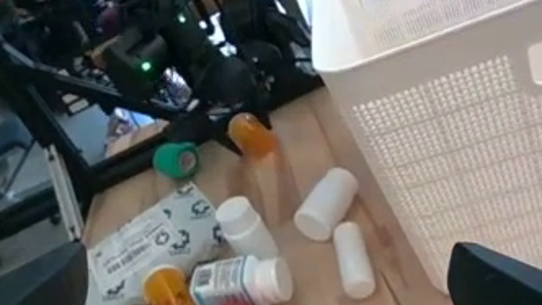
Camera distance of the spot at pixel 408,28? 61.1 centimeters from the camera.
What's the depth to the spot at pixel 62,0? Depth: 206.1 centimeters.
The spot at pixel 62,0 is how far from the spot at pixel 322,20? Best guess: 194.8 centimeters.
what depth is the spot at pixel 322,20 at The spot at pixel 322,20 sits about 38.2 centimeters away.
I need the actual distance from the spot at pixel 500,296 to the spot at pixel 408,28, not the on-screen one. About 55.4 centimeters apart.
Give the depth of the spot at pixel 340,186 relative to the camera. The depth is 52.9 centimeters.
which one closer to camera, the spot at pixel 309,300 or the spot at pixel 500,296? The spot at pixel 500,296, I think.
